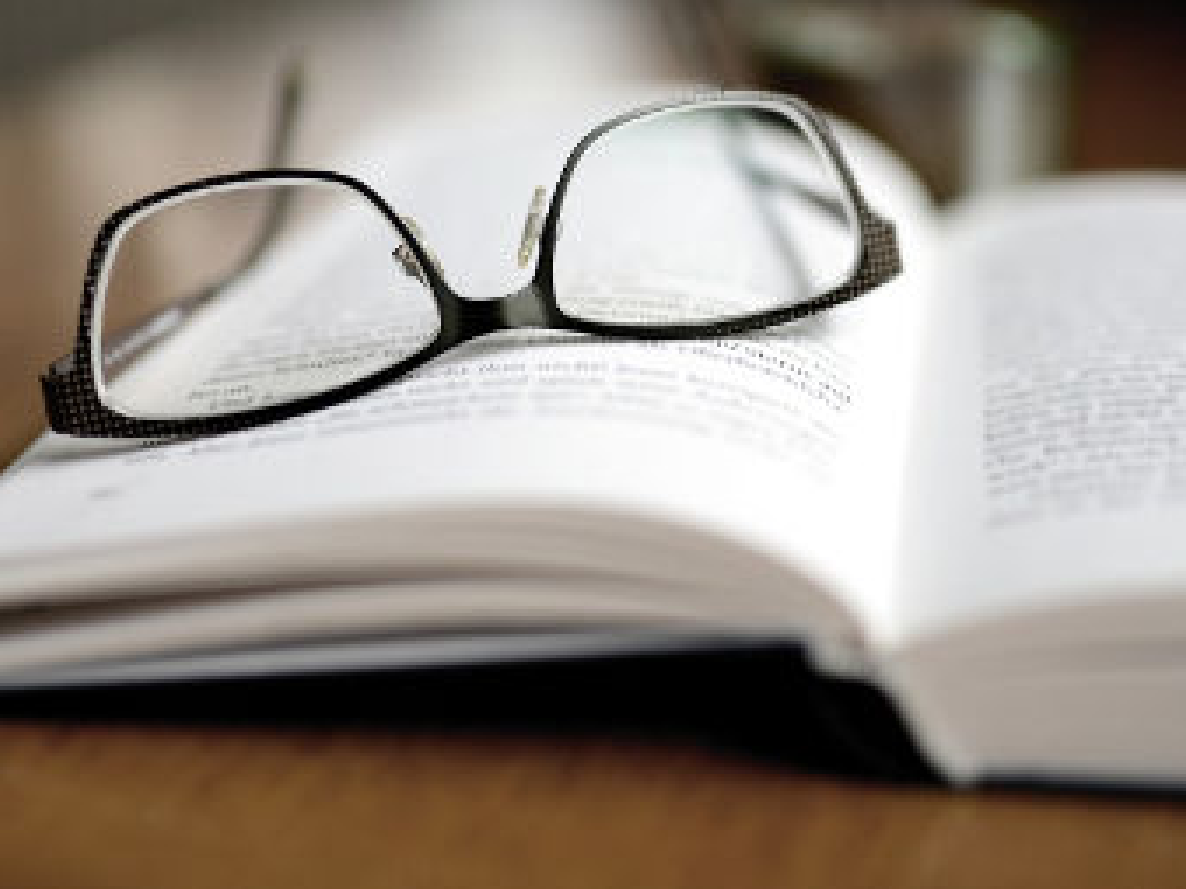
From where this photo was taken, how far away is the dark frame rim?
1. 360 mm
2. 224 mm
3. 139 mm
1
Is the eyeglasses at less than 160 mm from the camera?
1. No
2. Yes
1
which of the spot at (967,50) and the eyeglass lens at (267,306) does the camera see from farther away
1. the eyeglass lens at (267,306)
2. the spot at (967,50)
2
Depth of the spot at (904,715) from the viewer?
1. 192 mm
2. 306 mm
2
